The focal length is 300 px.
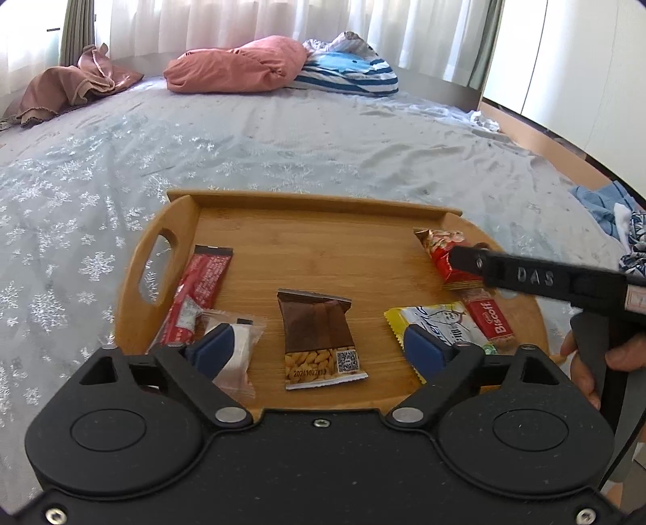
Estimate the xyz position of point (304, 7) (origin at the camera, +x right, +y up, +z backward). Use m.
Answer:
(-0.089, 1.246, -1.142)

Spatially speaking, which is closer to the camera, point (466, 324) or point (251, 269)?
point (466, 324)

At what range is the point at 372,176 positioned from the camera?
0.464 meters

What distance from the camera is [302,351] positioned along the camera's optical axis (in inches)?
7.53

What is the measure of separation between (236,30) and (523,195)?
1.464 meters

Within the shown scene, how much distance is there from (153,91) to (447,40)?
1.534m

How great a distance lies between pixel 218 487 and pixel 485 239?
0.355 m

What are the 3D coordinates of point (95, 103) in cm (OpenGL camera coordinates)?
(-84.2, 55.9, -77.2)

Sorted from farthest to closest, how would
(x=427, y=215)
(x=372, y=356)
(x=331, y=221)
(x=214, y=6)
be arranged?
(x=214, y=6), (x=427, y=215), (x=331, y=221), (x=372, y=356)

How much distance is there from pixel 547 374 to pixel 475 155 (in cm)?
79.7

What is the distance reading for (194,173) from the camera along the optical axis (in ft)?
1.275

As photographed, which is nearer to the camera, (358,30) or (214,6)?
(214,6)

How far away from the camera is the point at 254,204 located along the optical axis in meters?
0.328

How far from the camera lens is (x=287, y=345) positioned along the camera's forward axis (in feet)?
0.630

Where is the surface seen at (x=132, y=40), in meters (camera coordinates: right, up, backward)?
(-1.004, 1.134, -1.046)

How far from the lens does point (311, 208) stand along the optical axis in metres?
0.344

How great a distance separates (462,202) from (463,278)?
24.3 centimetres

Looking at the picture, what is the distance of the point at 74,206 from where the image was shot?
0.285m

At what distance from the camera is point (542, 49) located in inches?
32.32

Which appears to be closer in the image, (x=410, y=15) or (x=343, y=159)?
(x=343, y=159)

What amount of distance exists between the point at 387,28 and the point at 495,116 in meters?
0.736

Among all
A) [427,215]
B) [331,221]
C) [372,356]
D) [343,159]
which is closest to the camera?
[372,356]

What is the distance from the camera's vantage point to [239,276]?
9.87 inches
